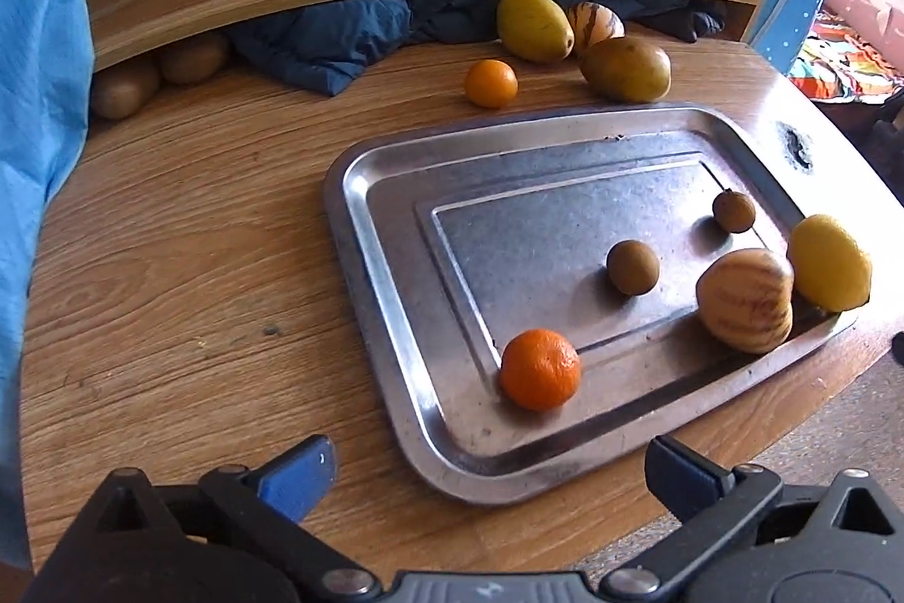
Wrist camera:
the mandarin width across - 1.3 inches.
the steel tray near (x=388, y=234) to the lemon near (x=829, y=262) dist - 9.7 inches.
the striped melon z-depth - 8.1 inches.
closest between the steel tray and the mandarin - The mandarin.
